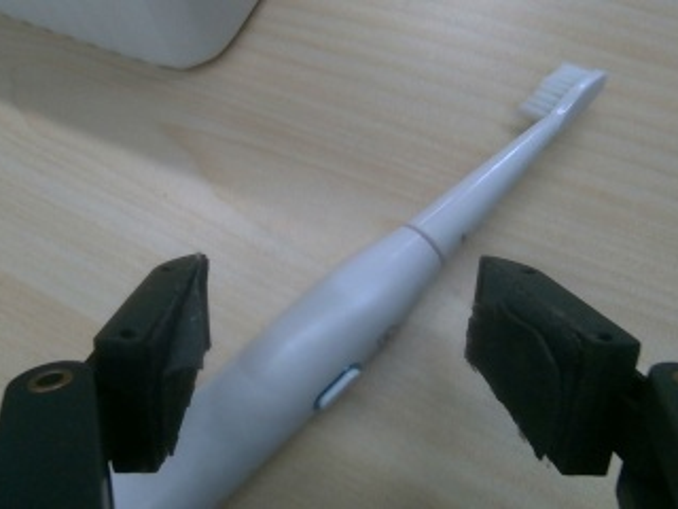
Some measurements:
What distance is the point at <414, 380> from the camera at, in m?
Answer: about 0.133 m
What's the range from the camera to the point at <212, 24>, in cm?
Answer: about 15.7 cm
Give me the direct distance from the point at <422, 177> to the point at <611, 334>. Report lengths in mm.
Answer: about 91 mm
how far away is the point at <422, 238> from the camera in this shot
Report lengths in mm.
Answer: about 136 mm
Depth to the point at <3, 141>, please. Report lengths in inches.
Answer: about 6.3 in
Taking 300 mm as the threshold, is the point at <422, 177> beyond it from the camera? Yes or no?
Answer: no
